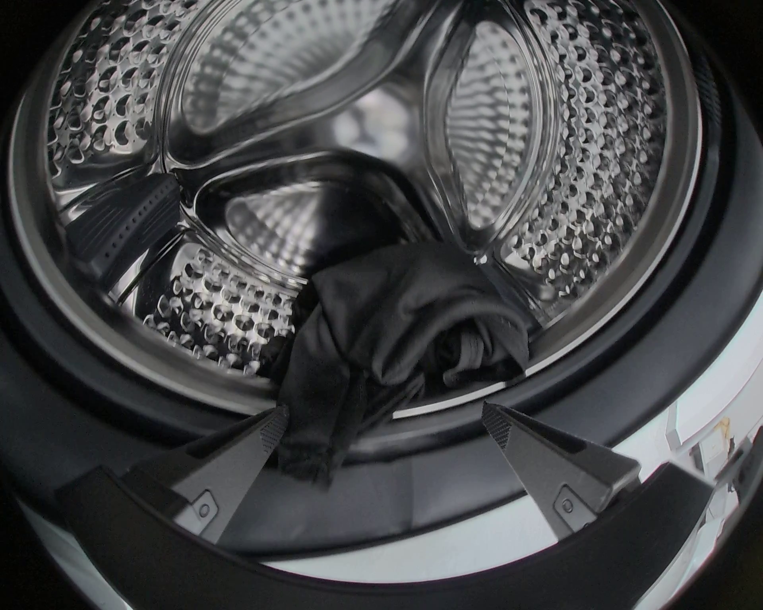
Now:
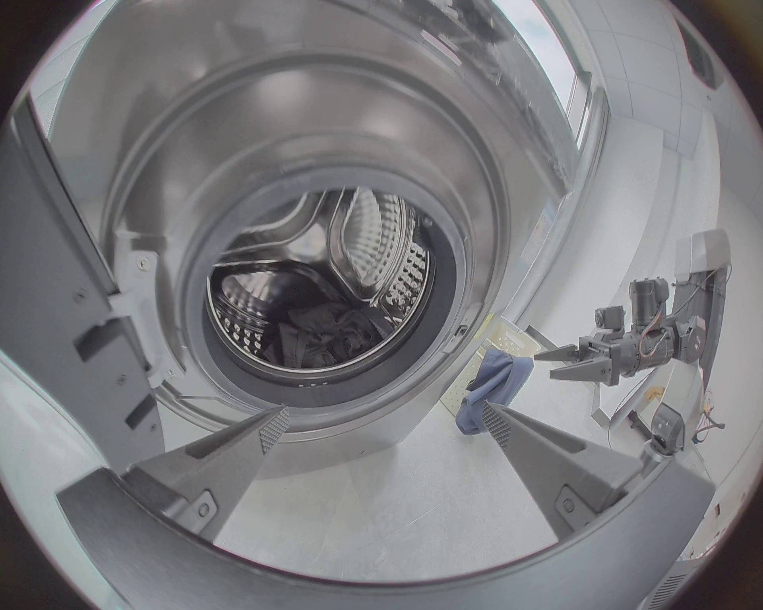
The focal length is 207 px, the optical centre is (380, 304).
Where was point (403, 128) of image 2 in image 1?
out of view
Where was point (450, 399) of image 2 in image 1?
hidden
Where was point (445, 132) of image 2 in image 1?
out of view
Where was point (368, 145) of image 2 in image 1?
out of view
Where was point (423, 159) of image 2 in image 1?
out of view
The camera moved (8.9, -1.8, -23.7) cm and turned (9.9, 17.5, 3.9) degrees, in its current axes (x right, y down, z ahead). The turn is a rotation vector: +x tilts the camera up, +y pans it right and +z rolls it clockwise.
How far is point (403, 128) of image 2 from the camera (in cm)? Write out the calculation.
Match in image 1: out of view, so can't triangulate
Estimated depth: about 12.6 cm
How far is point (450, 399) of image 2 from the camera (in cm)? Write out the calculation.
Match in image 1: hidden, so can't triangulate
Estimated depth: about 75.6 cm
